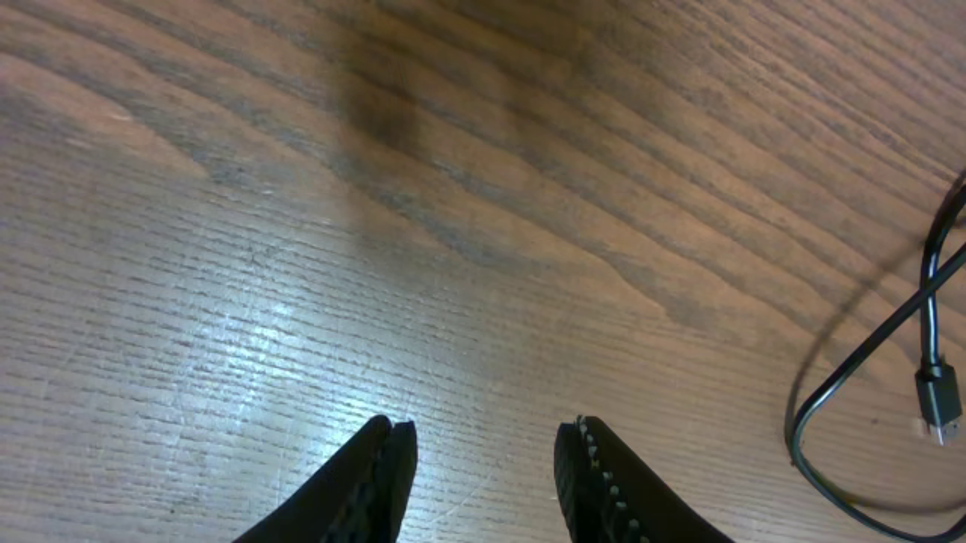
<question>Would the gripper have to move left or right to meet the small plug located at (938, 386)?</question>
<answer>From what I can see, right.</answer>
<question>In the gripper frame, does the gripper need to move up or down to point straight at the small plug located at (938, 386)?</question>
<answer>The gripper should go down.</answer>
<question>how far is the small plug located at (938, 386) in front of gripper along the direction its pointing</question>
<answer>Approximately 10.6 cm.</answer>
